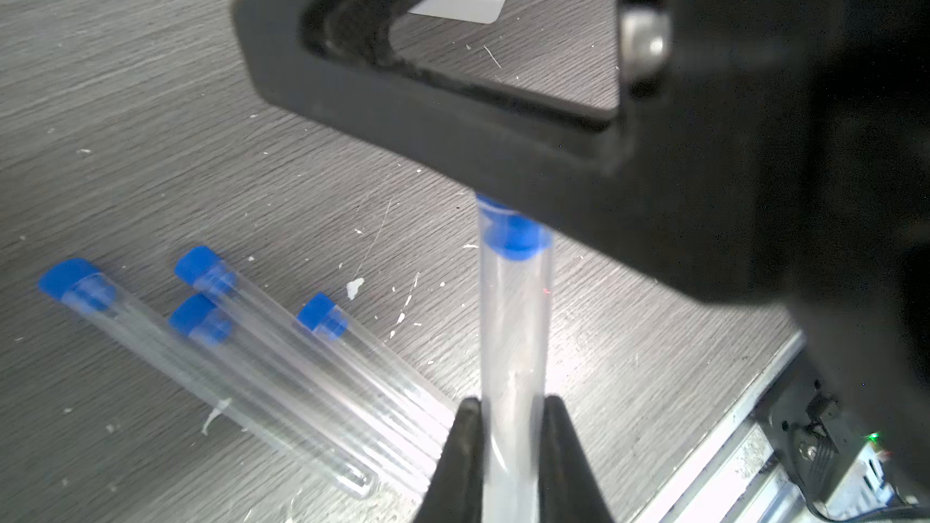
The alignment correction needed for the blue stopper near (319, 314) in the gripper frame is 3.4 in to the left and 1.2 in down.
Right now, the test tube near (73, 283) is 7.3 in from the gripper tips.
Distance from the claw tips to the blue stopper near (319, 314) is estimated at 4.6 in.
